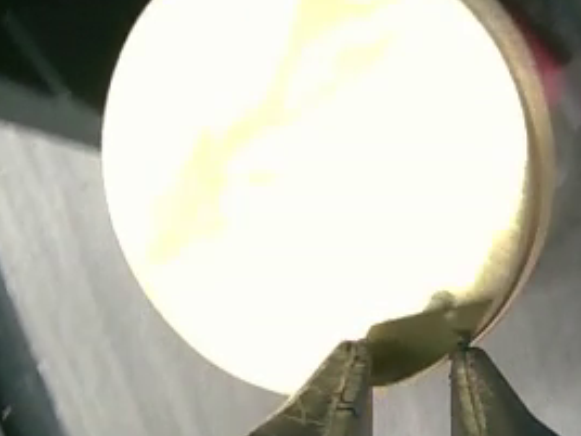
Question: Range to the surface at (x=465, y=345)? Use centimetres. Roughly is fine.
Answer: Estimated at 14 centimetres.

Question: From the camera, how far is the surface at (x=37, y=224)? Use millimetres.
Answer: It's 265 millimetres away.

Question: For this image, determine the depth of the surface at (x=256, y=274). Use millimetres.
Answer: Close to 157 millimetres.

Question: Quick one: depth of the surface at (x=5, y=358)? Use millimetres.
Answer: It's 301 millimetres away.

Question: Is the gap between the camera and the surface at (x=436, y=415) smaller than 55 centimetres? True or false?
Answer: true

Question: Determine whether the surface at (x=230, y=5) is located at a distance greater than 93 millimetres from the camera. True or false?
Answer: true

